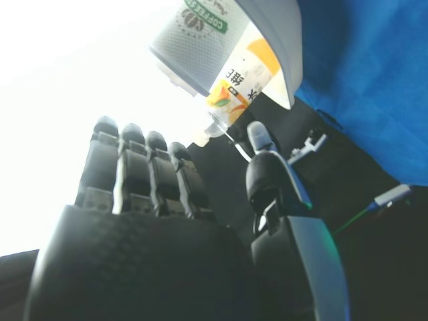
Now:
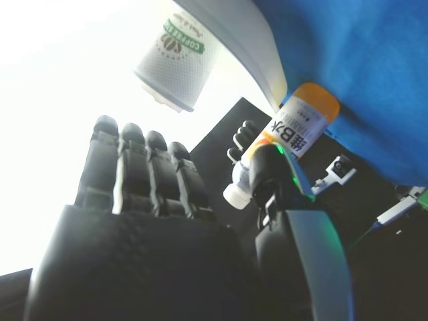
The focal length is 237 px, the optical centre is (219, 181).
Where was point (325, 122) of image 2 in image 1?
moved
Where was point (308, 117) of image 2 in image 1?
moved
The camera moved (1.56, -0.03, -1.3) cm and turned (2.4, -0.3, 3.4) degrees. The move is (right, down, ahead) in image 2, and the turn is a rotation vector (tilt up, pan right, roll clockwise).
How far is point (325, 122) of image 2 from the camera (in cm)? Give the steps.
In image 1: it moved, so can't triangulate
Estimated depth ≈ 29.5 cm
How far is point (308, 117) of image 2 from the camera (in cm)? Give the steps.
In image 1: it moved, so can't triangulate
Estimated depth ≈ 28.5 cm
